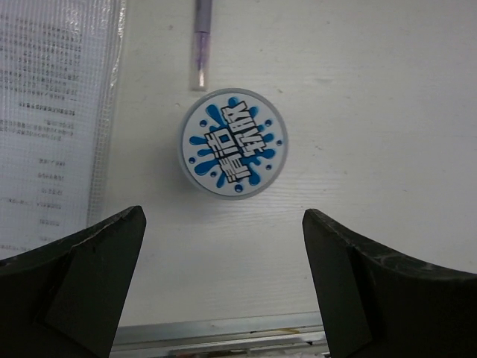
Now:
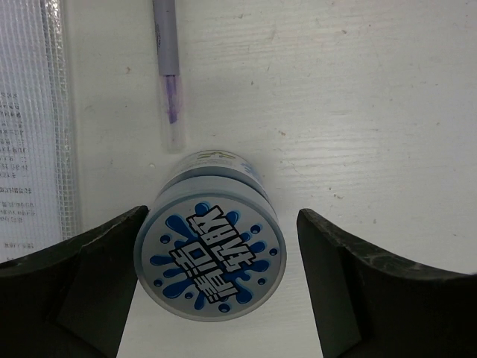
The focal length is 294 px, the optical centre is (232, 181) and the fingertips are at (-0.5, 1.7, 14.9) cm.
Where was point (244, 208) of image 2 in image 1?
[262, 105]
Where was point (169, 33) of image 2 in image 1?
[206, 1]
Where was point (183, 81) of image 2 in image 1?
[211, 40]
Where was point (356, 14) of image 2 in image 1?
[337, 11]
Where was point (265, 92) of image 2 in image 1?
[270, 58]
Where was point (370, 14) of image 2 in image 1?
[345, 13]
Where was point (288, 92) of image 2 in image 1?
[286, 61]
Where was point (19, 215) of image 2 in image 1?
[59, 133]
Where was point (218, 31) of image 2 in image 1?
[240, 9]
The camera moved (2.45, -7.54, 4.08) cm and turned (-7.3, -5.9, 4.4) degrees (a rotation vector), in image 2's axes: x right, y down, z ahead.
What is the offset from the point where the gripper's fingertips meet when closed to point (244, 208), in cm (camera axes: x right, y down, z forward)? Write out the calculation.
In image 1: (262, 105)
Lens distortion: small
With the camera's turn undone = (262, 105) rotated by (7.3, 5.9, -4.4) degrees = (287, 58)
Parallax in y = 58 − 208 = -150 px
Pixels from centre = 58 − 181 = -123 px
Depth = (focal length × move down − pixels from centre × move ahead) ÷ parallax = (294 × (-7.54) − (-123) × 4.08) ÷ (-150) = (-2216.76 − (-501.84)) ÷ (-150) = -1714.92 ÷ (-150) = 11.4 cm
Right of the camera = (x − centre x) × depth ÷ focal length = (244 − 232) × 11.4 ÷ 294 = 0.5 cm
Down from the camera = (y − centre y) × depth ÷ focal length = (208 − 181) × 11.4 ÷ 294 = 1.0 cm
From the fingertips = (right, down, depth) − fingertips = (0.5, 1.0, 11.4) − (-0.5, 1.7, 14.9) = (1.0, -0.7, -3.5) cm
Would closing now pinch that exact spot? no
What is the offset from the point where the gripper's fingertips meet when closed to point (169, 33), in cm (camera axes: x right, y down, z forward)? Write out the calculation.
In image 1: (206, 1)
Lens distortion: small
With the camera's turn undone = (206, 1) rotated by (7.3, 5.9, -4.4) degrees = (219, -52)
Parallax in y = -52 − 33 = -85 px
Pixels from centre = -52 − 181 = -233 px
Depth = (focal length × move down − pixels from centre × move ahead) ÷ parallax = (294 × (-7.54) − (-233) × 4.08) ÷ (-85) = (-2216.76 − (-950.64)) ÷ (-85) = -1266.12 ÷ (-85) = 14.9 cm
Right of the camera = (x − centre x) × depth ÷ focal length = (169 − 232) × 14.9 ÷ 294 = -3.2 cm
Down from the camera = (y − centre y) × depth ÷ focal length = (33 − 181) × 14.9 ÷ 294 = -7.5 cm
From the fingertips = (right, down, depth) − fingertips = (-3.2, -7.5, 14.9) − (-0.5, 1.7, 14.9) = (-2.7, -9.2, 0.0) cm
Would closing now pinch that exact spot? no
